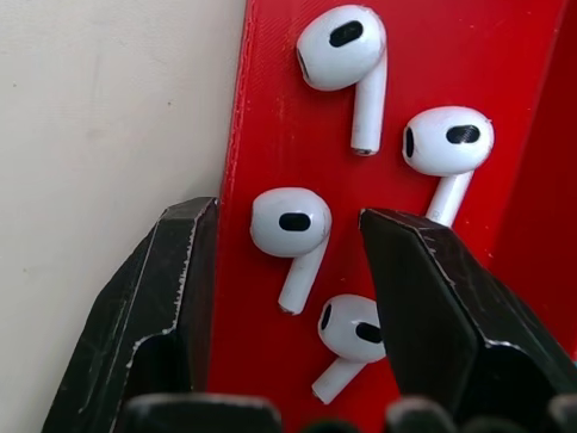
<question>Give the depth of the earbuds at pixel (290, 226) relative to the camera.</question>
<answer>~0.099 metres</answer>
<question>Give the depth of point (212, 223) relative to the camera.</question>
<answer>~0.101 metres</answer>
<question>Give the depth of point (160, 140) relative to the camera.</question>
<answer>~0.101 metres</answer>
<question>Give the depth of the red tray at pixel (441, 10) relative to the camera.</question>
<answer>~0.102 metres</answer>
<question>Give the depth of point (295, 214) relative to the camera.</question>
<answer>~0.098 metres</answer>
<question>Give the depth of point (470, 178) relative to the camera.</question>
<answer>~0.111 metres</answer>
